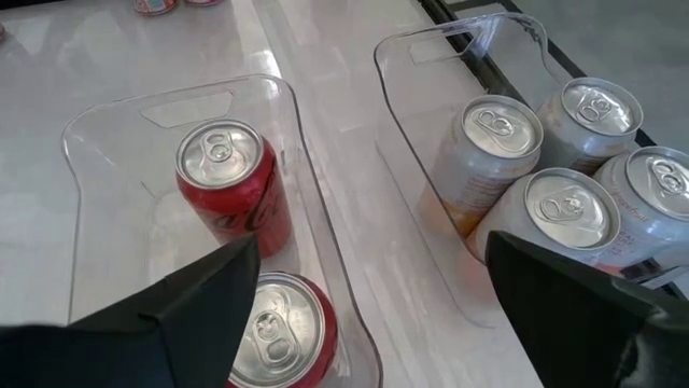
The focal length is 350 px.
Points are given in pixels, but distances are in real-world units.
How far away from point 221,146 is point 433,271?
0.213 meters

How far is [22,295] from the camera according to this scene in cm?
29.9

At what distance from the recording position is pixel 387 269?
32.1cm

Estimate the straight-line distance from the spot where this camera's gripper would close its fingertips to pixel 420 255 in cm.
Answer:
23.1

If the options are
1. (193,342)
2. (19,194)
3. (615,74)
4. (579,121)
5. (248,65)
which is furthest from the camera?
(615,74)

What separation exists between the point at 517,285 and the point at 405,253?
0.793 ft

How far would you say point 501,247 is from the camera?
0.321ft

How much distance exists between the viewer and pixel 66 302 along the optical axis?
0.977 ft

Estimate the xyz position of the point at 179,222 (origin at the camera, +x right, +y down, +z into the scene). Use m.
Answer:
(-0.161, 0.027, 0.337)

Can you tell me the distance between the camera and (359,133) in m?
0.395

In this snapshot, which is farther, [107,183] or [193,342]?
[107,183]

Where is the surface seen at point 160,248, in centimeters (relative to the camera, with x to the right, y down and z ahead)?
(-17.2, 5.0, 32.4)

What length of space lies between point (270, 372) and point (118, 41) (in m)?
0.496

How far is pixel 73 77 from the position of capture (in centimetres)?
43.1

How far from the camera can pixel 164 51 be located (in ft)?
1.497

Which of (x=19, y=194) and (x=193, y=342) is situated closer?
(x=193, y=342)

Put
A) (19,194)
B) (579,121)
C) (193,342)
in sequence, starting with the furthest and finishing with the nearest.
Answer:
(19,194), (579,121), (193,342)

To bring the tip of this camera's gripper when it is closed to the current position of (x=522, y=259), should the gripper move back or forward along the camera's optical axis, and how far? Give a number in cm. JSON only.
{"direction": "back", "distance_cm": 2.2}

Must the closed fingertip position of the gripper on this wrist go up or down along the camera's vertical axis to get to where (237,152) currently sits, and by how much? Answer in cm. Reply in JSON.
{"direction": "up", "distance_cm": 4.6}

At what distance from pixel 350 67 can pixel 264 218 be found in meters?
0.273

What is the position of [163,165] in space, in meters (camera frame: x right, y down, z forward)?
(-0.186, -0.030, 0.355)

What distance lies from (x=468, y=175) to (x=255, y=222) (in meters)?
0.154

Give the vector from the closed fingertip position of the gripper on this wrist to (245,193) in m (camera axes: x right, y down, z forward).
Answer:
(-0.074, -0.019, 0.115)

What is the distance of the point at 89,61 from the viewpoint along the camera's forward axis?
1.458 ft

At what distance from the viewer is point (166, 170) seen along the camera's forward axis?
35.9cm

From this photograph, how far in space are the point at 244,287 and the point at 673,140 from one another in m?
1.968

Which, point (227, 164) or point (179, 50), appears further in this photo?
point (179, 50)
